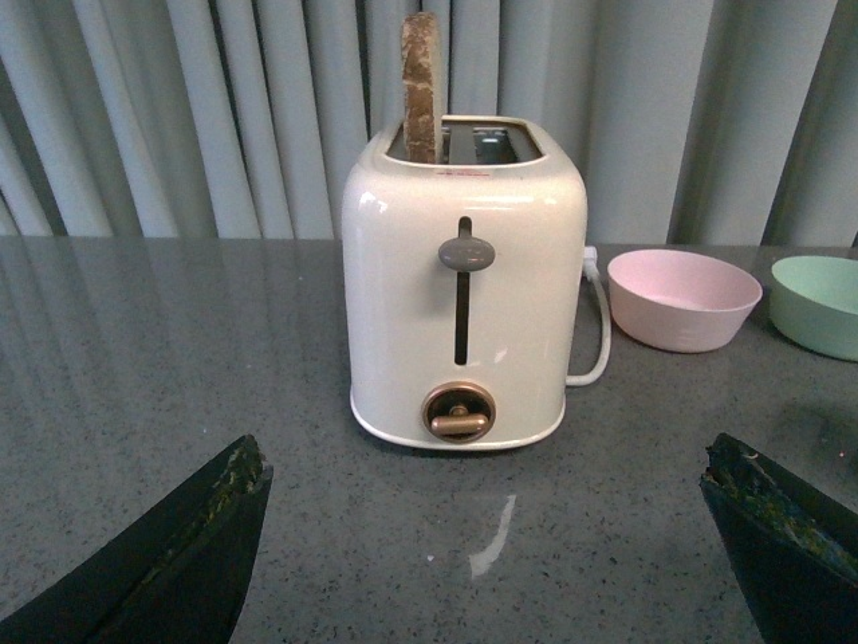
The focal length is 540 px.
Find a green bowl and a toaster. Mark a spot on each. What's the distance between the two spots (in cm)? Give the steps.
Green bowl: at (823, 289), depth: about 47.5 cm
Toaster: at (463, 247), depth: about 22.2 cm
Offset across the image: about 34.0 cm
Depth offset = 47.5 - 22.2 = 25.3 cm
Distance = sqrt(offset across the image^2 + depth offset^2) = sqrt(34.0^2 + 25.3^2) = 42.4 cm
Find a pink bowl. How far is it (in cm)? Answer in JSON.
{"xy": [701, 318], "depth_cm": 38.6}
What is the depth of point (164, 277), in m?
0.542
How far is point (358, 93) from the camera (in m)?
0.547
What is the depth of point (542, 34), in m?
0.515
